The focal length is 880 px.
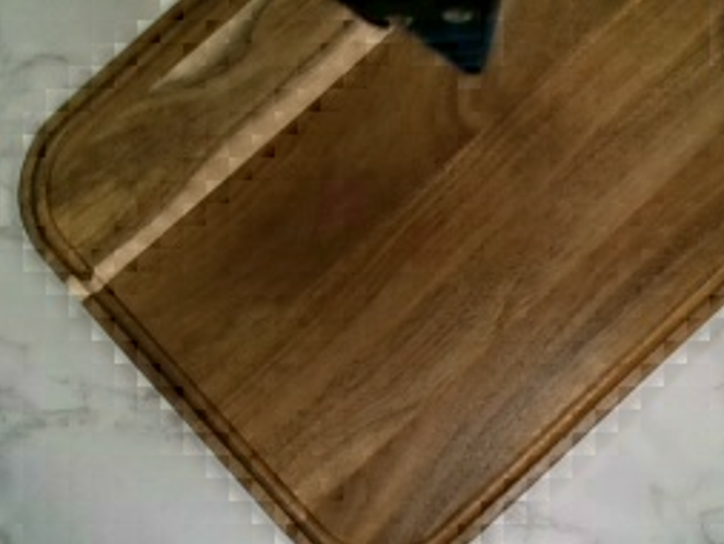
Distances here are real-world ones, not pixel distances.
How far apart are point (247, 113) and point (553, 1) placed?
0.568ft

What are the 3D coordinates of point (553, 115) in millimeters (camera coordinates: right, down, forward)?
(100, -82, 457)

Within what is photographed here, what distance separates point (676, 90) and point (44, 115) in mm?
340

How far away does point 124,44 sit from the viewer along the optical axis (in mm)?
497

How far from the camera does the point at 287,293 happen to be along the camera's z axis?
461 mm

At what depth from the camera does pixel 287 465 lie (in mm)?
447

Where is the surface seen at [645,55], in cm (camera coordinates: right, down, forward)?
(14.9, -11.4, 45.8)

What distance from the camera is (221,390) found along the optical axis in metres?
0.457

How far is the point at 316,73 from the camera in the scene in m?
0.474

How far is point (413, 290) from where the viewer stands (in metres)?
0.453

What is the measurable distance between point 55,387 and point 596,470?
0.286m

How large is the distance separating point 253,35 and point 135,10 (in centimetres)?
7.0

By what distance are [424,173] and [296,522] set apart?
189 millimetres

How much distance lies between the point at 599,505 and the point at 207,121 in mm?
286

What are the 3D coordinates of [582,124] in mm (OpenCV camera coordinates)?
(115, -77, 455)

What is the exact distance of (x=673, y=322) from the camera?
0.436 metres

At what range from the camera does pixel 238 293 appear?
46.4 centimetres

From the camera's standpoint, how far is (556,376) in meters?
0.437
